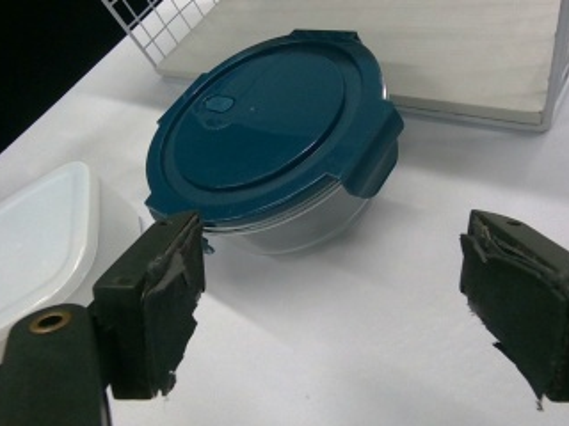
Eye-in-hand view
[request] dist the point at (91,45) to the round container at (271,141) in centimeters?
[reply] The 3D distance between the point at (91,45) and the round container at (271,141) comes to 69.9 centimeters.
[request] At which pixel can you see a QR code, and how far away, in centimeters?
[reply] I don't see any QR code in this image.
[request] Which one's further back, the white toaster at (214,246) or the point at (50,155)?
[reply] I can't find the white toaster in this picture.
[request] Camera-to-point at (221,80) range in centimeters?
[reply] The image puts the point at (221,80) at a depth of 25.6 centimeters.
